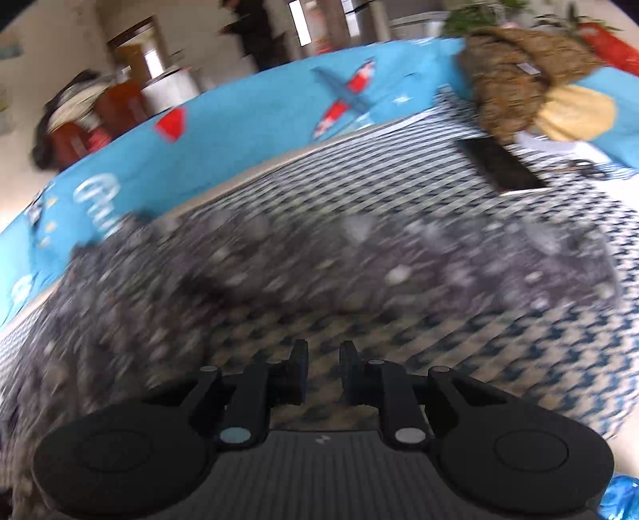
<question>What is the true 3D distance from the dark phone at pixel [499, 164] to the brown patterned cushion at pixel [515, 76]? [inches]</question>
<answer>Looks like 6.1 inches.</answer>
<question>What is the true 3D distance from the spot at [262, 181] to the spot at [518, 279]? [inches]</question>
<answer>Looks like 14.8 inches.</answer>
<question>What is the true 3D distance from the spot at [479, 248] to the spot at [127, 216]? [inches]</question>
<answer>Looks like 18.3 inches.</answer>
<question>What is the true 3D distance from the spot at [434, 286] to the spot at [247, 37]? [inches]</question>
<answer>Looks like 117.3 inches.</answer>
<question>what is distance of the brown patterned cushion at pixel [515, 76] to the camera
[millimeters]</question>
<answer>The brown patterned cushion at pixel [515, 76] sits about 289 millimeters away.</answer>
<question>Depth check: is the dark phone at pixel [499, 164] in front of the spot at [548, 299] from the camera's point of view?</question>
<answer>No</answer>
